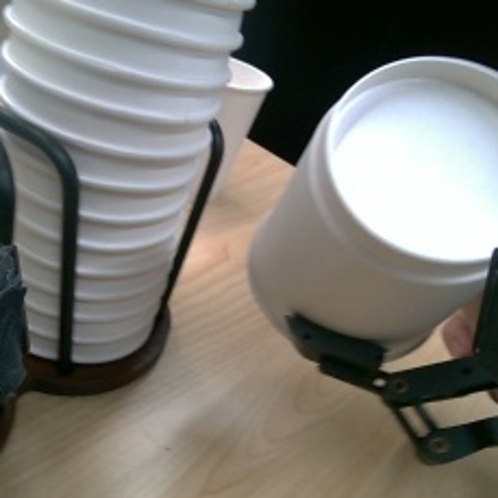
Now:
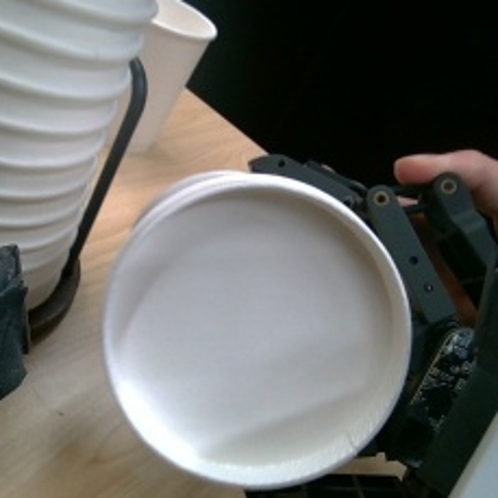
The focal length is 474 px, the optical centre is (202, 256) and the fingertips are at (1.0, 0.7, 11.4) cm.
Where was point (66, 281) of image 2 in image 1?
[159, 325]
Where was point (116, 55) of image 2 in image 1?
[201, 117]
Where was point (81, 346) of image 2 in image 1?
[179, 385]
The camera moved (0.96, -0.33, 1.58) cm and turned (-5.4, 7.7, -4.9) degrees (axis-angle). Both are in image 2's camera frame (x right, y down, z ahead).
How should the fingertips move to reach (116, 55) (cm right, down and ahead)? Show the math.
In image 1: (201, 117)
Lens distortion: small
Corrected for the turn = (201, 117) rotated by (5.4, -7.7, 4.9) degrees = (150, 63)
Parallax in x = 150 − 116 = 34 px
Pixels from centre = 150 − 202 = -52 px
Depth = (focal length × move right − pixels from centre × move ahead) ÷ parallax = (474 × 0.96 − (-52) × 1.58) ÷ 34 = (455.04 − (-82.16)) ÷ 34 = 537.2 ÷ 34 = 15.8 cm
Right of the camera = (x − centre x) × depth ÷ focal length = (116 − 202) × 15.8 ÷ 474 = -2.9 cm
Down from the camera = (y − centre y) × depth ÷ focal length = (55 − 256) × 15.8 ÷ 474 = -6.7 cm
Offset = (right, down, depth) − fingertips = (-2.9, -6.7, 15.8) − (1.0, 0.7, 11.4) = (-3.9, -7.4, 4.4) cm
If I closed now, would that point be between the fingertips? no
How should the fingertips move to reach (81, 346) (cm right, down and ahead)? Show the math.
In image 1: (179, 385)
Lens distortion: small
Corrected for the turn = (179, 385) rotated by (5.4, -7.7, 4.9) degrees = (106, 335)
Parallax in x = 106 − 81 = 25 px
Pixels from centre = 106 − 202 = -96 px
Depth = (focal length × move right − pixels from centre × move ahead) ÷ parallax = (474 × 0.96 − (-96) × 1.58) ÷ 25 = (455.04 − (-151.68)) ÷ 25 = 606.72 ÷ 25 = 24.3 cm
Right of the camera = (x − centre x) × depth ÷ focal length = (81 − 202) × 24.3 ÷ 474 = -6.2 cm
Down from the camera = (y − centre y) × depth ÷ focal length = (346 − 256) × 24.3 ÷ 474 = 4.6 cm
Offset = (right, down, depth) − fingertips = (-6.2, 4.6, 24.3) − (1.0, 0.7, 11.4) = (-7.2, 3.9, 12.9) cm
If I closed now, would that point be between the fingertips? no
